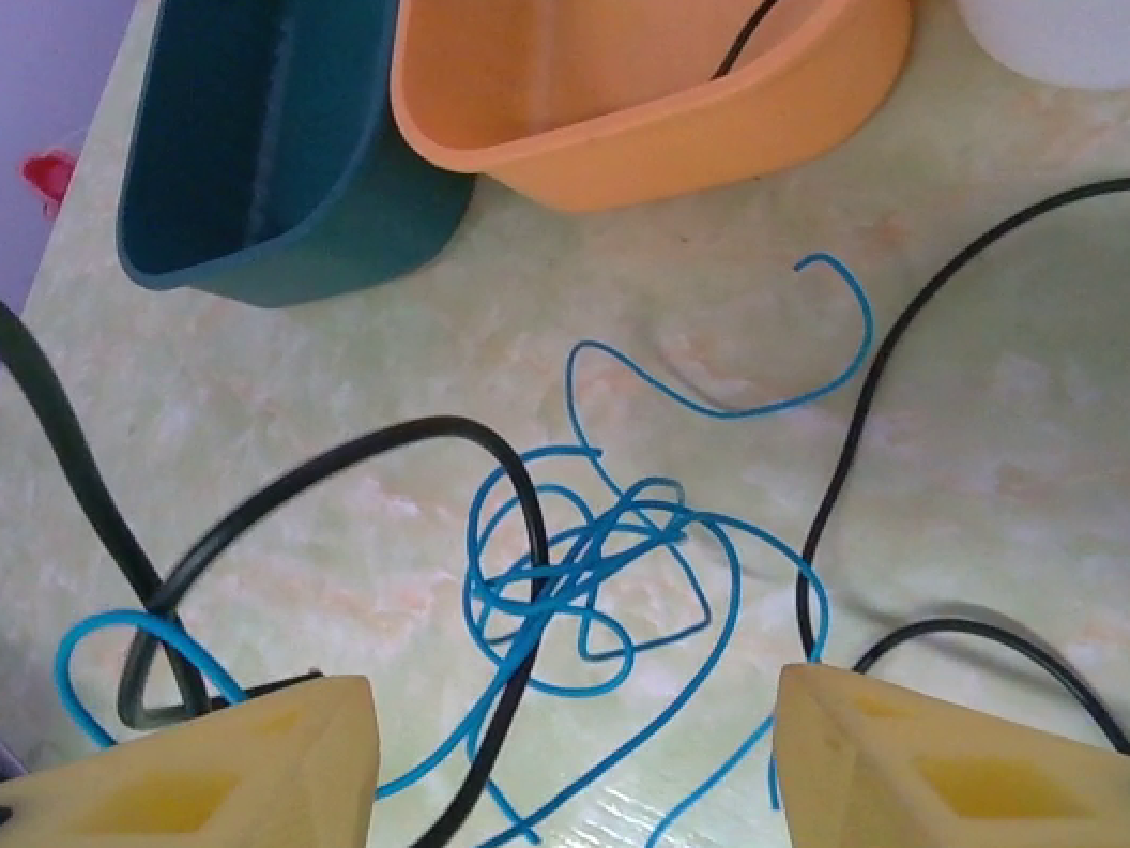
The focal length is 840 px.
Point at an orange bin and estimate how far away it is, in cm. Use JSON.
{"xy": [561, 82], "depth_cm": 32.1}
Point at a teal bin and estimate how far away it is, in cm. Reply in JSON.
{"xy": [277, 189], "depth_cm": 41.0}
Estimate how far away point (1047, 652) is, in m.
0.19
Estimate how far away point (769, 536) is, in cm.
23.6
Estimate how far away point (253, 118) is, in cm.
42.1
